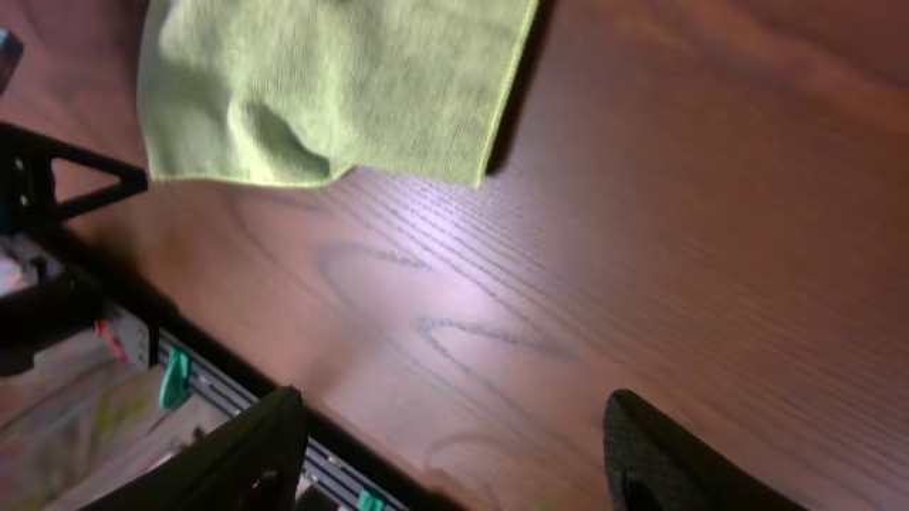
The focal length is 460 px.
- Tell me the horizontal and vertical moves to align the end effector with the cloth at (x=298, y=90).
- left by 97mm; up by 45mm
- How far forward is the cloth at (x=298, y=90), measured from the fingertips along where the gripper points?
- 232mm
